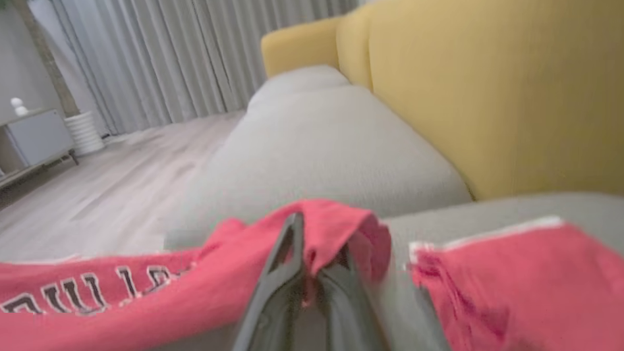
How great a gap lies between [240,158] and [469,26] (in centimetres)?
51.0

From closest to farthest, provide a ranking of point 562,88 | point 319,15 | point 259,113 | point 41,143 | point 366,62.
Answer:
1. point 562,88
2. point 259,113
3. point 366,62
4. point 41,143
5. point 319,15

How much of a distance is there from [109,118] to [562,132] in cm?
413.0

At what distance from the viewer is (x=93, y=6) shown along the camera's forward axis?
10.559 ft

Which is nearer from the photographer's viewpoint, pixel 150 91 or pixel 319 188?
pixel 319 188

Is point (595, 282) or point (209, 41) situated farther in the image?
point (209, 41)

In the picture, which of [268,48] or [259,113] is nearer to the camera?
[259,113]

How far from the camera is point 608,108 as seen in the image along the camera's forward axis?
43.3 centimetres

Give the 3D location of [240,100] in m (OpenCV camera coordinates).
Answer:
(-0.787, -0.819, 3.596)

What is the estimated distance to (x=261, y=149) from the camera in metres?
0.770

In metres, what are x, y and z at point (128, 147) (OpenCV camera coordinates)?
(-1.677, -0.259, 2.950)

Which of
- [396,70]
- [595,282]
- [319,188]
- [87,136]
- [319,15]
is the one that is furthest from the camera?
[319,15]

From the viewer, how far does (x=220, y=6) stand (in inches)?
128.96

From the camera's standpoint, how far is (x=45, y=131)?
7.823ft

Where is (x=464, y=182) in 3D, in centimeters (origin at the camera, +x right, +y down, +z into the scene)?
(28.2, 1.3, 60.2)

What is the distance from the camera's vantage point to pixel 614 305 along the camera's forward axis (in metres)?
0.194

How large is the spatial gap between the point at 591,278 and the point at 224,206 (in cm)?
49.9

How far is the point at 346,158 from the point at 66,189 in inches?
88.69

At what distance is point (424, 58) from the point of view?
0.768 metres

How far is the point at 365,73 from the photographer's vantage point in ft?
5.093

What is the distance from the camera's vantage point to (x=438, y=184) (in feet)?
1.788

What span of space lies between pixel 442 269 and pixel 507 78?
1.194 feet

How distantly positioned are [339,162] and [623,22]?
0.434 meters
